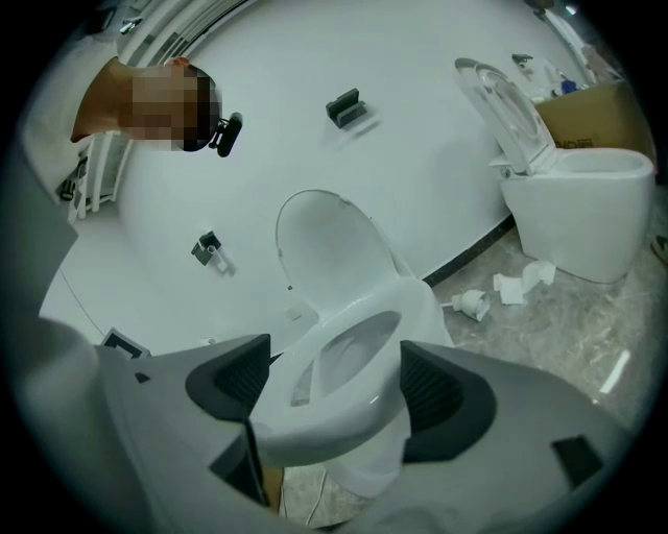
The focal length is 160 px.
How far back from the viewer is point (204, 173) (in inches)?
28.39

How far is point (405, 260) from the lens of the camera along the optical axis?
81.7 cm

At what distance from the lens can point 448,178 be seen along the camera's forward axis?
0.644 meters

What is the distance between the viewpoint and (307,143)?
25.64 inches

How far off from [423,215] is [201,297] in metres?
1.678

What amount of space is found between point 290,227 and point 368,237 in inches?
10.43

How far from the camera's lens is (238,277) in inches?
37.54

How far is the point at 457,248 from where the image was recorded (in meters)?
0.764

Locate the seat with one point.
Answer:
(361, 359)

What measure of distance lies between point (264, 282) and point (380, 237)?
0.780 metres

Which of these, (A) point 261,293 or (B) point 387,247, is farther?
(A) point 261,293

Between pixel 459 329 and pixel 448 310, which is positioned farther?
pixel 448 310

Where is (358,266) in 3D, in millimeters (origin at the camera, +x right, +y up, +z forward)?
(74, -7, 505)

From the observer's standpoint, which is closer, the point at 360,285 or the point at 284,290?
the point at 360,285

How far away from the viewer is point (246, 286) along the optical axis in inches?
38.15

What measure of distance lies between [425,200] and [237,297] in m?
1.321

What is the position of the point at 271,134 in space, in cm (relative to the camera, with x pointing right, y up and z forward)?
(-32.6, 66.7, 63.8)

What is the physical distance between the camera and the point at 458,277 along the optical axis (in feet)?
2.500
